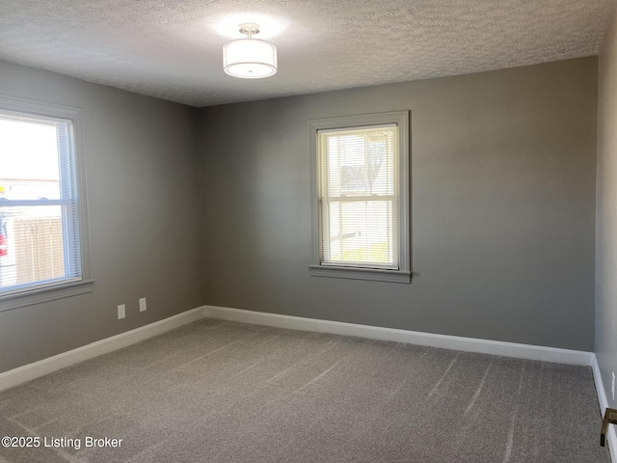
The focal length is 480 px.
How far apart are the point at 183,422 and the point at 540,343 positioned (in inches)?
108

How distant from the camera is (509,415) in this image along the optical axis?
288cm

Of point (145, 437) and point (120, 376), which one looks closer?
point (145, 437)

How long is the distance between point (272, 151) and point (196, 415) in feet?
9.01

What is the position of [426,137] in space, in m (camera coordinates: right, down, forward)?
(1.01, -0.81, 4.12)

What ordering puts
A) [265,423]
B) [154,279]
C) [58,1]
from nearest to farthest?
1. [58,1]
2. [265,423]
3. [154,279]

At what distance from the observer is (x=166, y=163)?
483 centimetres

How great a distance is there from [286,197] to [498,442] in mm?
2974

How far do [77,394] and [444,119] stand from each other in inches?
138

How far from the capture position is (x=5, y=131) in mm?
3447

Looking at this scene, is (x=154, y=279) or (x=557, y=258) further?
(x=154, y=279)

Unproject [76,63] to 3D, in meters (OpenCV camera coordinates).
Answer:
(-1.68, -1.22, 3.48)

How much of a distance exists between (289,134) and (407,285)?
1.86 metres

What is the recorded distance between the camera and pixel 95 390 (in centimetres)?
337

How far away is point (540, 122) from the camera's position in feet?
12.1

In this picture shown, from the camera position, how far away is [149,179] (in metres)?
4.64

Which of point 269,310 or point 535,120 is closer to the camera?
point 535,120

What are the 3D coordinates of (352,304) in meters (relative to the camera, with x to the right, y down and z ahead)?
(0.42, 0.69, 4.56)

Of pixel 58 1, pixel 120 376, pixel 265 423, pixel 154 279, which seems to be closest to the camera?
pixel 58 1

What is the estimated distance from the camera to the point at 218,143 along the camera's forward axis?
5156 millimetres

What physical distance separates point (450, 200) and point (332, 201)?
113 centimetres

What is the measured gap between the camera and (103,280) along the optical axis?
4191 mm

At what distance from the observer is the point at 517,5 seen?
255cm
